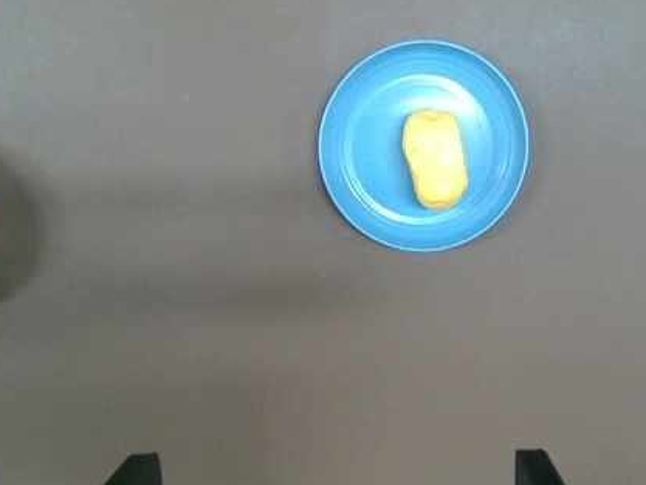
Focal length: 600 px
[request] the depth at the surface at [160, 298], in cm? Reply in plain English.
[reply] Maybe 65.4 centimetres.
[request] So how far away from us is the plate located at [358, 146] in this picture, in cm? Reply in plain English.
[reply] 58.2 centimetres, roughly.
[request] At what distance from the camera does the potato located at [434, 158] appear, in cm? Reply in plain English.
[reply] It's about 53.1 centimetres away.
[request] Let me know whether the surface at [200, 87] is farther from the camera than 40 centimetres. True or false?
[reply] True
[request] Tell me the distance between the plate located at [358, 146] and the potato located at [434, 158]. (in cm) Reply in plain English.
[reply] I get 8.5 centimetres.
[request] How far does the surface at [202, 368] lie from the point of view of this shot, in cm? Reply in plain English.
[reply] Around 66.5 centimetres.
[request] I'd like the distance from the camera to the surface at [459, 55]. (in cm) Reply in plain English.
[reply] 54.4 centimetres.
